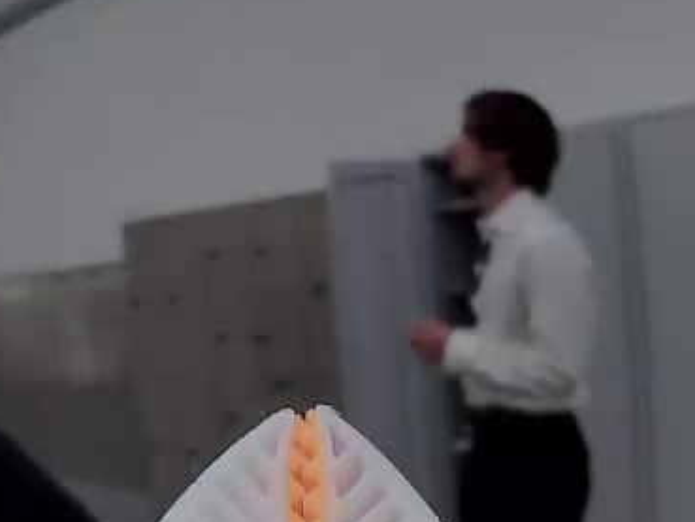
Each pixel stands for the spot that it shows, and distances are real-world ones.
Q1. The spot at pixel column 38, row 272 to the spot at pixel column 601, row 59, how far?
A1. around 4.01 m

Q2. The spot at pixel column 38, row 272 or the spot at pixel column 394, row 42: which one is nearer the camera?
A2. the spot at pixel column 394, row 42

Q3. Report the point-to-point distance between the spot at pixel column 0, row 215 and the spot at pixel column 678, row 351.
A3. around 4.78 m

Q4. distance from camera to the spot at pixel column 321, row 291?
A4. around 4.71 m

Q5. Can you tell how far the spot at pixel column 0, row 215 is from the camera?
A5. around 6.78 m

